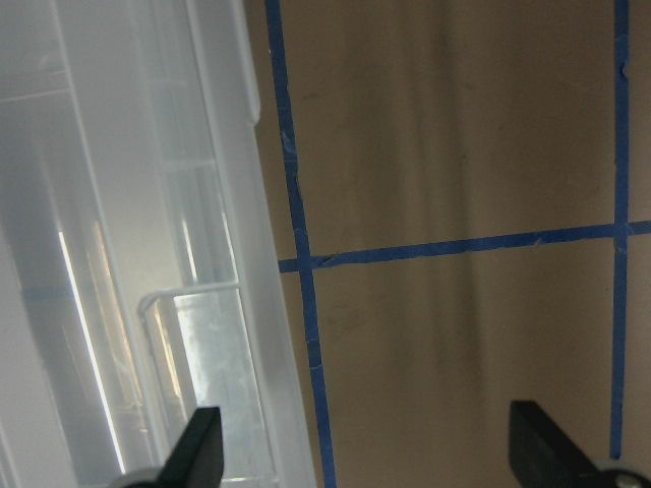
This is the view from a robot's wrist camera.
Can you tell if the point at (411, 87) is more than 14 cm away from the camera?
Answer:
yes
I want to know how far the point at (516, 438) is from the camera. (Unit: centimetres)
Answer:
about 14.1 cm
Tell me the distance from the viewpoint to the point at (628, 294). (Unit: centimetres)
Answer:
about 35.9 cm
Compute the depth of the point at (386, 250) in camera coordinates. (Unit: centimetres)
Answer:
about 35.1 cm
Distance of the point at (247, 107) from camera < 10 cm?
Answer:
no
